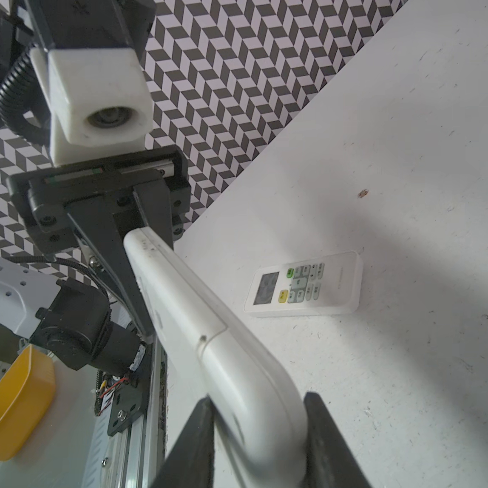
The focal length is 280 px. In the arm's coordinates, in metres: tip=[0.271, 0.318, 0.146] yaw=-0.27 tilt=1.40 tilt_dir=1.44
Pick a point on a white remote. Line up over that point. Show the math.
White remote: pixel (310, 287)
Where the gripper would land: (246, 414)
Offset right in the picture ≈ -0.012 m, after correcting for the viewing angle (in raw pixels, the point is right of the landing spot)
Offset up in the picture ≈ 0.149 m
Picture right, in the arm's axes = (cos(yaw), sin(yaw)) = (cos(-0.27), sin(-0.27)) = (0.964, -0.267)
Picture up, in the arm's axes = (-sin(yaw), cos(yaw)) = (0.267, 0.964)
Move = offset right × picture right + offset up × picture up = -0.012 × (0.964, -0.267) + 0.149 × (0.267, 0.964) = (0.028, 0.147) m
Goal = tip + move = (0.271, 0.318) + (0.028, 0.147) = (0.299, 0.465) m
Distance to move = √(0.028² + 0.147²) = 0.150 m
Lined up to begin with (within 0.02 m)? 0.150 ≥ 0.02, so no
